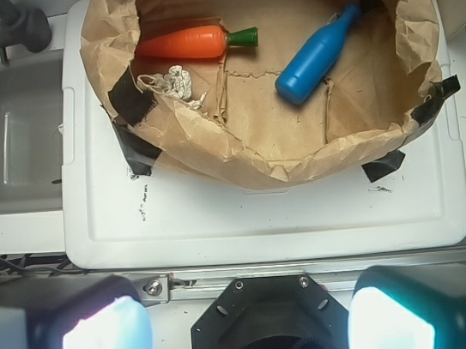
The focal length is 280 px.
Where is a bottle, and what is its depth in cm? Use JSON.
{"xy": [318, 55], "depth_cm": 25.9}
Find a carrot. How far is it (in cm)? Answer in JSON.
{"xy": [182, 43], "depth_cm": 27.0}
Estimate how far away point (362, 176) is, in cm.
27.9
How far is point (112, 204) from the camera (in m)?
0.282
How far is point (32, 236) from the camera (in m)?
0.288
